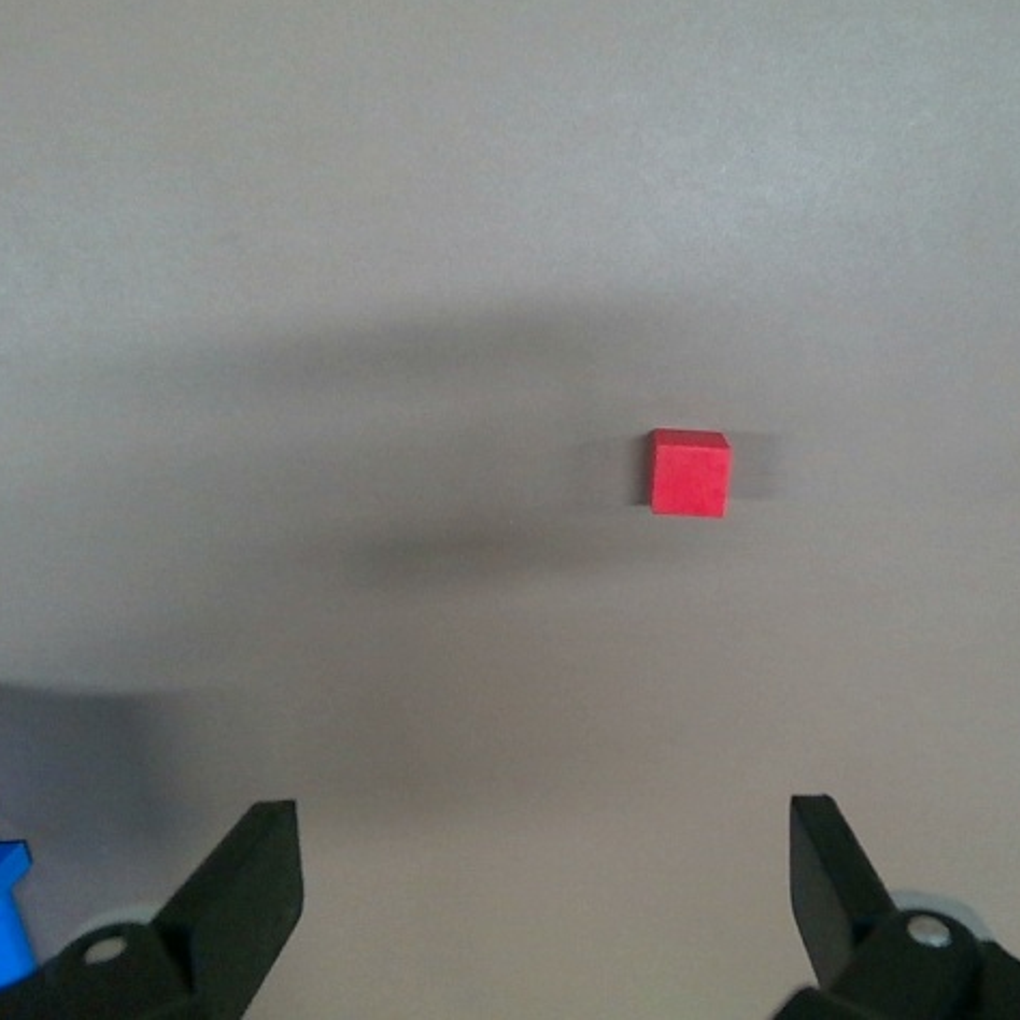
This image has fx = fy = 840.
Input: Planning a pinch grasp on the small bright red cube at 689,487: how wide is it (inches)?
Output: 1.4 inches
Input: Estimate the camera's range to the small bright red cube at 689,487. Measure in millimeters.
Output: 399 millimeters
